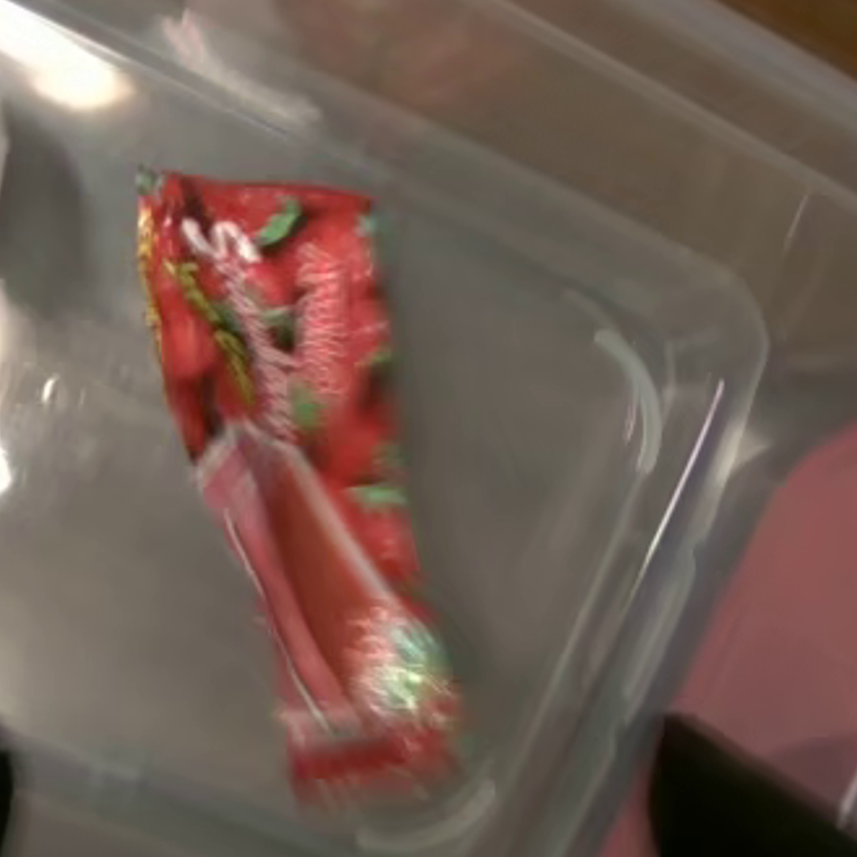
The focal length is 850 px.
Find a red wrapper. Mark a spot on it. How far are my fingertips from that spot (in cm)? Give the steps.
Where the fingertips would meet: pixel (321, 757), depth ≈ 9.5 cm
Red wrapper: pixel (256, 248), depth ≈ 20.3 cm
Ahead = object depth − fingertip depth = 20.3 − 9.5 = 10.8 cm
Right of the fingertips ≈ -1.7 cm
Down from the fingertips ≈ -8.4 cm
Distance = √(ahead² + right² + down²) = √(10.8² + (-1.7)² + (-8.4)²) = 13.8 cm
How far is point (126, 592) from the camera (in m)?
0.214
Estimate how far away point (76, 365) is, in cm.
21.0
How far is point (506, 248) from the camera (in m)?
0.217
